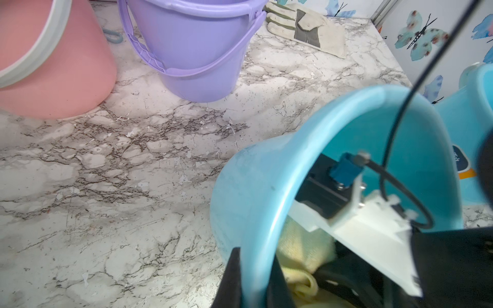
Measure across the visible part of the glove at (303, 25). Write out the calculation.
Actual span ≈ 24.9 cm
Opposite edges: (267, 12), (345, 40)
Span in pixels = √((345 - 267)² + (40 - 12)²) = 83 px
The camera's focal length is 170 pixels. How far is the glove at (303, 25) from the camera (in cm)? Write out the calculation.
Depth = focal length · actual span / span in pixels = 170 · 24.9 / 83 = 51.0 cm
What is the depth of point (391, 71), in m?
0.526
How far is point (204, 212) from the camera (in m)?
0.271
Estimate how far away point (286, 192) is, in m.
0.062
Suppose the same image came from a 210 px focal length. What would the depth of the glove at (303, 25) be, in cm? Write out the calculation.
Depth = focal length · actual span / span in pixels = 210 · 24.9 / 83 = 63.0 cm
